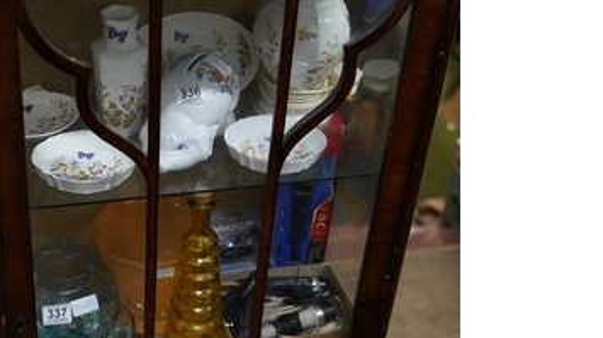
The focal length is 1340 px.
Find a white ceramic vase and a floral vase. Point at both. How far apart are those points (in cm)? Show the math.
White ceramic vase: pixel (308, 31), depth ~ 181.8 cm
Floral vase: pixel (119, 72), depth ~ 178.4 cm
Offset across the image ~ 26.1 cm
Depth offset = 181.8 - 178.4 = 3.4 cm
Straight-line distance = sqrt(offset across the image**2 + depth offset**2) = sqrt(26.1**2 + 3.4**2) = 26.3 cm
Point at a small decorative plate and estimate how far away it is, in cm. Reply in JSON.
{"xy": [206, 39], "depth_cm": 187.1}
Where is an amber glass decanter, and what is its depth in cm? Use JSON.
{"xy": [196, 299], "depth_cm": 204.0}
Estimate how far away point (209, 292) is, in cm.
204.1
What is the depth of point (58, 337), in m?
2.046
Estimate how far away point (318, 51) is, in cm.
183.0
